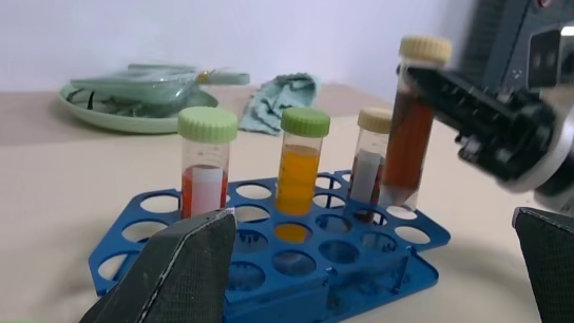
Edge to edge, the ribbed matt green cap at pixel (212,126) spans 33 millimeters.
